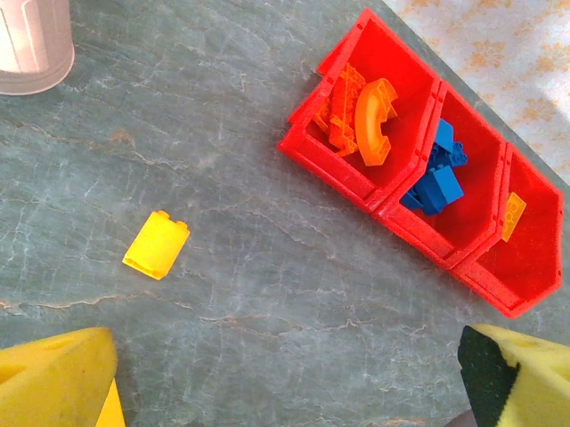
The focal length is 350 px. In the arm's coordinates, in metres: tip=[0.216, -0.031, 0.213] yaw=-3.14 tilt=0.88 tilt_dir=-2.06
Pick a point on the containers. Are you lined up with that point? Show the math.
Containers: pixel (329, 165)
Where the gripper would land if it went straight down: (154, 329)
Gap right in the image ~ 0.142 m
Gap up in the image ~ 0.151 m
Image right, in the arm's axes = (cos(yaw), sin(yaw)) = (cos(-3.14), sin(-3.14)) = (-1.000, -0.002)
Image up, in the arm's axes = (-sin(yaw), cos(yaw)) = (0.002, -1.000)
Move = gap right * image right + gap up * image up = 0.142 * (-1.000, -0.002) + 0.151 * (0.002, -1.000) = (-0.142, -0.151) m
New position = tip + move = (0.216, -0.031) + (-0.142, -0.151) = (0.074, -0.182) m
Length of the move = sqrt((-0.142)**2 + (-0.151)**2) = 0.207 m
Lined up (within 0.02 m)? 0.207 >= 0.02, so no
